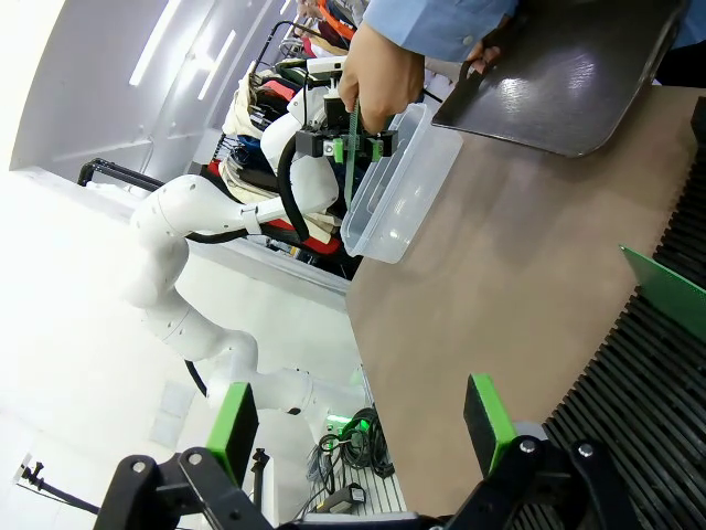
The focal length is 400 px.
### Taking pixel (223, 494) as the closer one, how much farther is pixel (42, 449)? Reply in plain English.
Along the optical axis, pixel (42, 449) is offset behind pixel (223, 494) by 78.9 inches.

### Next, the distance between pixel (42, 449) and pixel (223, 494). Reply in plain English.
A string stretched from pixel (42, 449) to pixel (223, 494) would measure 128.8 inches.

### Which is closer to where the photo was taken from, pixel (136, 123) or pixel (171, 473)? Reply in plain English.
Comparing pixel (136, 123) and pixel (171, 473), the smaller distance from the camera belongs to pixel (171, 473).

### Find the distance between pixel (596, 459) and pixel (584, 115). Reply in plain English.
The distance from pixel (596, 459) to pixel (584, 115) is 13.9 inches.

### Is pixel (138, 448) further away from the camera than pixel (596, 459)? True or false?
true

### Estimate how far from the lens pixel (584, 115) is. Reply in plain English.
In this image, the depth of pixel (584, 115) is roughly 12.8 inches.

